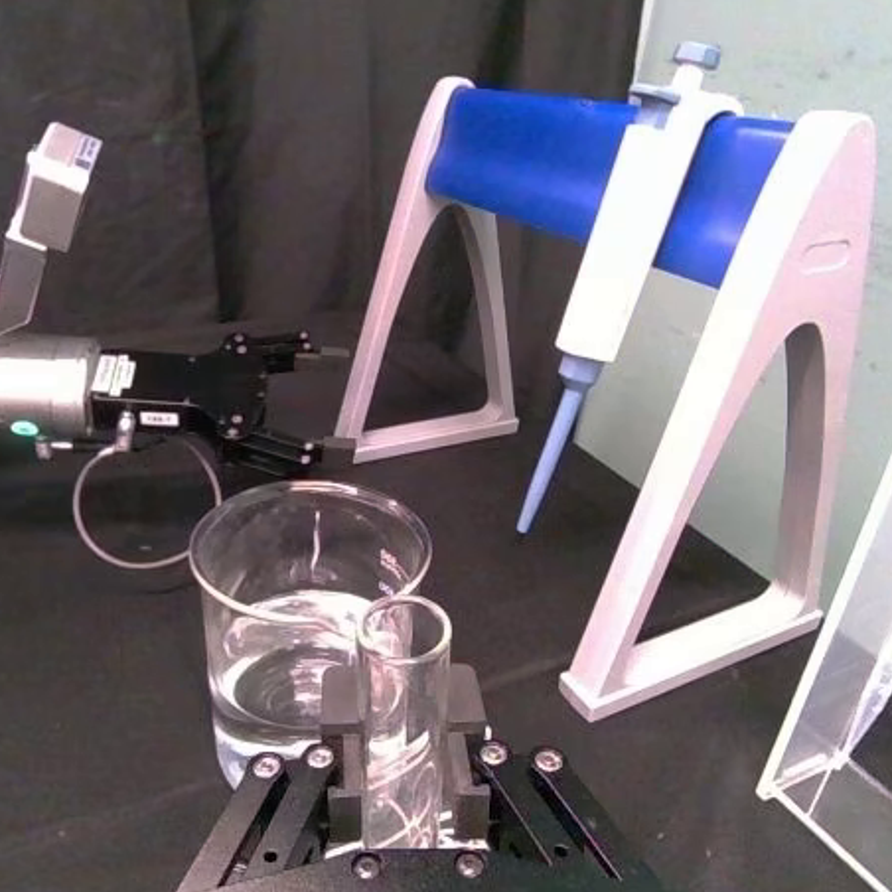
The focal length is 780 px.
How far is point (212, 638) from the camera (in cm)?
29.4
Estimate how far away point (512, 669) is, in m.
0.42
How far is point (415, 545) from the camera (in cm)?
31.6
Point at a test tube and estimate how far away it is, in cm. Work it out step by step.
Position in the image: (405, 628)
Edges: (364, 722), (445, 722)
Span in the image = 445 - 364 = 81 px
Real span: about 1.4 cm
Depth = focal length * real span / span in the image = 780 * 1.4 / 81 = 13.5 cm
